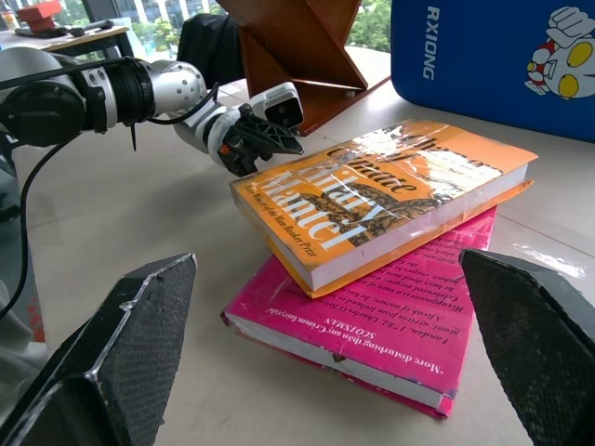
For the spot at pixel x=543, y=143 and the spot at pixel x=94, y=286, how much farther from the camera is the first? Looks like 0.072 m.
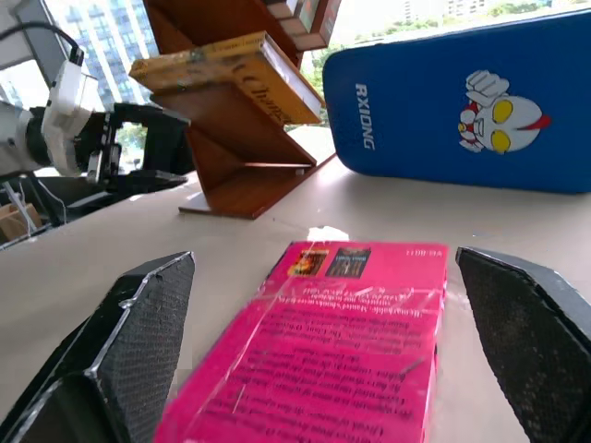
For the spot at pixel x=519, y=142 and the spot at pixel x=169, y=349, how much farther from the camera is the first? Looks like 0.238 m.
